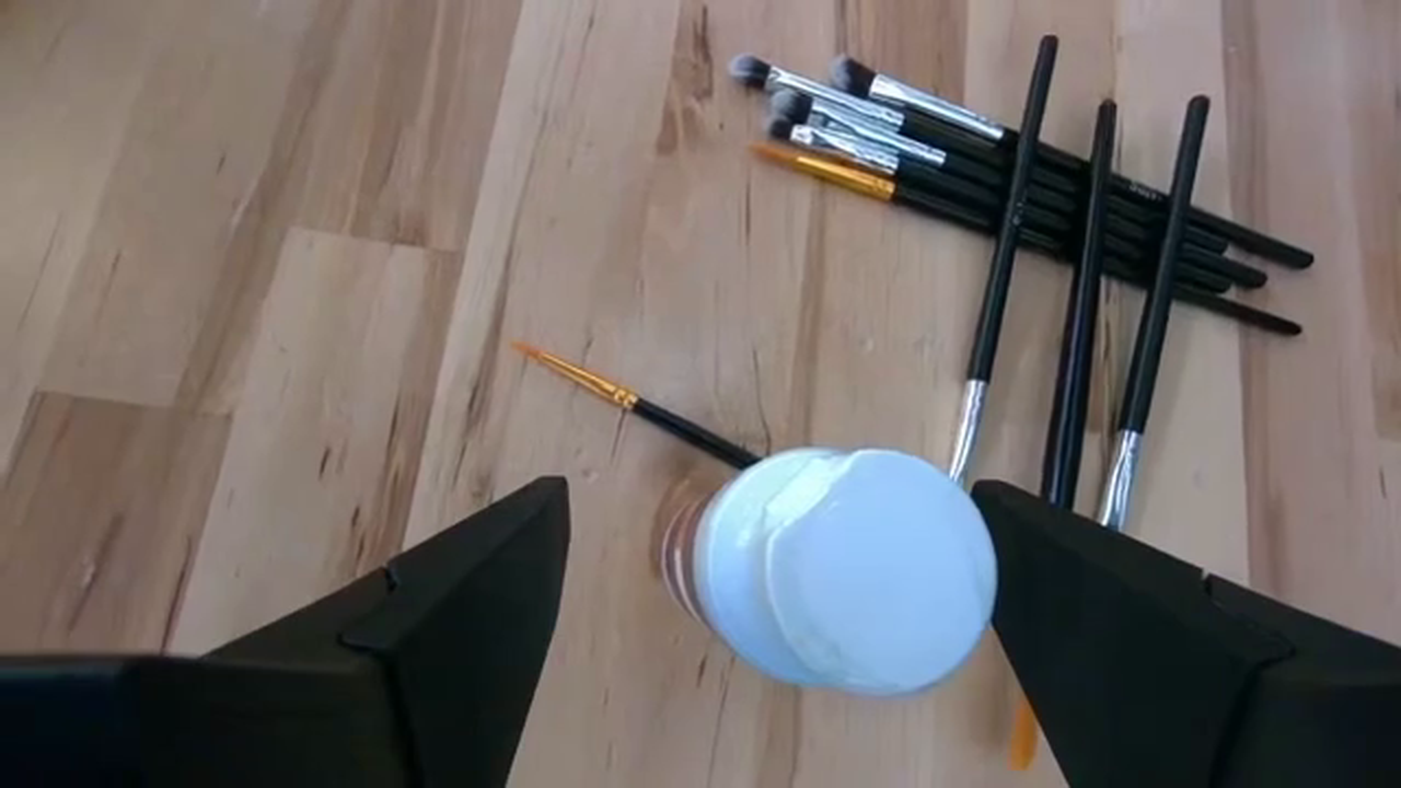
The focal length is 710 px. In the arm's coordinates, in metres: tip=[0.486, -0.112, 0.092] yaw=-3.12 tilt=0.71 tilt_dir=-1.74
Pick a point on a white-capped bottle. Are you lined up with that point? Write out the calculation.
White-capped bottle: pixel (843, 563)
Where the gripper would land if it went straight down: (770, 523)
Error right in the image ~ 0.000 m
Error up in the image ~ -0.009 m
Image right, in the arm's axes = (cos(yaw), sin(yaw)) = (cos(-3.12), sin(-3.12)) = (-1.000, -0.022)
Image up, in the arm's axes = (-sin(yaw), cos(yaw)) = (0.022, -1.000)
Move = error right * image right + error up * image up = 0.000 * (-1.000, -0.022) + (-0.009) * (0.022, -1.000) = (0.000, 0.009) m
Target = tip + move = (0.486, -0.112) + (0.000, 0.009) = (0.486, -0.103) m
Length of the move = sqrt(0.000**2 + 0.009**2) = 0.009 m
Lined up (within 0.02 m)? 0.009 < 0.02, so yes
